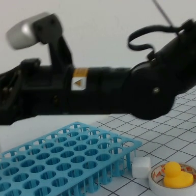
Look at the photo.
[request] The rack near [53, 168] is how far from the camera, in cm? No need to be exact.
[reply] Approximately 53 centimeters
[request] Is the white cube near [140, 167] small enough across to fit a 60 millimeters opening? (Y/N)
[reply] Y
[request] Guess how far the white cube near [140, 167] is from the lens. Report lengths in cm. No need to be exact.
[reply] Approximately 56 centimeters
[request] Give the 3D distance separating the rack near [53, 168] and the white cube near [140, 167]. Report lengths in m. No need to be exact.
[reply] Approximately 0.16 meters
